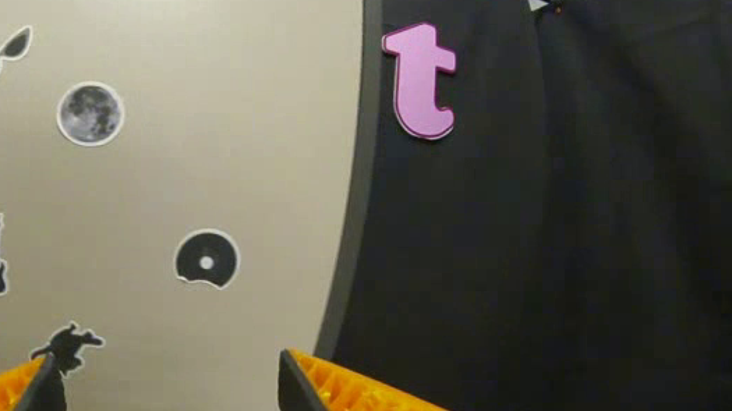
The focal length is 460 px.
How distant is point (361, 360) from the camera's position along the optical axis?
102.1 cm

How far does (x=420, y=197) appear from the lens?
1066 millimetres

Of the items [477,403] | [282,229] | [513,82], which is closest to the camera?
[282,229]

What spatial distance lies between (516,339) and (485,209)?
13.62 inches

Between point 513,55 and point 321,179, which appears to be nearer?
point 321,179

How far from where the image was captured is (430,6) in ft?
3.65

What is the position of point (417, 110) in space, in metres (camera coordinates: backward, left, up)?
(-1.061, -0.134, 0.246)

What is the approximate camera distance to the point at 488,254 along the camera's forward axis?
1018mm

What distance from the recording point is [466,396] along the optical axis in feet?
3.03

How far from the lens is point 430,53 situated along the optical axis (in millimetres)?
1084

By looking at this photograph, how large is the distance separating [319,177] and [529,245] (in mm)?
717

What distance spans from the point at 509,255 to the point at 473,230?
135mm

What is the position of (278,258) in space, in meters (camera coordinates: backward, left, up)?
(-0.339, 0.066, -0.046)

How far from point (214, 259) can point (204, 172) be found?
7.5cm

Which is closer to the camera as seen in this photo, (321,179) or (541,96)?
(321,179)

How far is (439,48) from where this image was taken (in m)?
1.10

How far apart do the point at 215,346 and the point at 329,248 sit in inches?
4.87

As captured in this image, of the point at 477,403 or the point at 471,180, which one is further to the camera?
the point at 471,180

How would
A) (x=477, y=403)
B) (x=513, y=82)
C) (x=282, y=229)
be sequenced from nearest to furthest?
(x=282, y=229) → (x=477, y=403) → (x=513, y=82)

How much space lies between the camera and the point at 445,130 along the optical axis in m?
1.09

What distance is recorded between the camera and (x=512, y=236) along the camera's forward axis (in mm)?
978

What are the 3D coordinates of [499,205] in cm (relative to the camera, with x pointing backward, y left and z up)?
(-102.7, -32.1, -0.8)

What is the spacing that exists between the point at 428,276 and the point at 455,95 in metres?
0.50
